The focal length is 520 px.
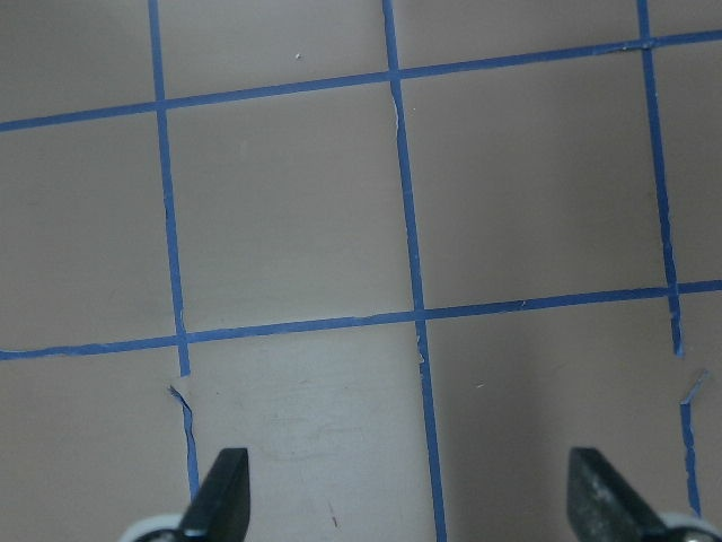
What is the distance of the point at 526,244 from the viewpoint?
19.93 inches

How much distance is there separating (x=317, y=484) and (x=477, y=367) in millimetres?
196

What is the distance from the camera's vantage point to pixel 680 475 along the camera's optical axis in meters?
0.493

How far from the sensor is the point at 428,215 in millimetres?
513

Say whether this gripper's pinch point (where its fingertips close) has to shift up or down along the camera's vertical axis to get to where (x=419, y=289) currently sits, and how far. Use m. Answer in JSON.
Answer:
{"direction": "up", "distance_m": 0.041}

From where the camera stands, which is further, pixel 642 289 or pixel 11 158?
pixel 11 158

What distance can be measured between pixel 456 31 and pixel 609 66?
0.151 metres

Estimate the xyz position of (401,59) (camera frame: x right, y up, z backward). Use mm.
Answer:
(36, 211, -517)

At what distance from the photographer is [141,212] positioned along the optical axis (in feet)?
1.746

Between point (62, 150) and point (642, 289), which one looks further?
point (62, 150)

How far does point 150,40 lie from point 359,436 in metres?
0.453

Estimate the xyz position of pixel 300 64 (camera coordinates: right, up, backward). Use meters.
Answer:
(-0.063, 0.208, -0.523)

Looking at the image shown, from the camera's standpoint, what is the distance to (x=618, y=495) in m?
0.118

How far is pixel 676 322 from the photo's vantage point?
495 mm

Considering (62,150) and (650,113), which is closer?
(650,113)

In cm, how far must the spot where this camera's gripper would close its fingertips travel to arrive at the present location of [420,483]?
38.2

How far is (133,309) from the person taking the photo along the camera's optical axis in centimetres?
53.1

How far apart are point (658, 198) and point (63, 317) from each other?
1.972ft

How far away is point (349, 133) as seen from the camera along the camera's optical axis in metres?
0.519

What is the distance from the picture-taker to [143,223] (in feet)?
1.745

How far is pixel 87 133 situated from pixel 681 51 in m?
0.594

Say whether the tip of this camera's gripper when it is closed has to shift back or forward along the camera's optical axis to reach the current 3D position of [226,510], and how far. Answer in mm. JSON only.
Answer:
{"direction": "back", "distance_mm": 37}

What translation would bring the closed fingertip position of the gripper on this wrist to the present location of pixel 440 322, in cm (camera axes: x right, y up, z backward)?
(6.2, 0.9, -35.0)

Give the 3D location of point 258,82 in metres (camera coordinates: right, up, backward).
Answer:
(-0.106, 0.191, -0.526)

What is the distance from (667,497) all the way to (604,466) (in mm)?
459
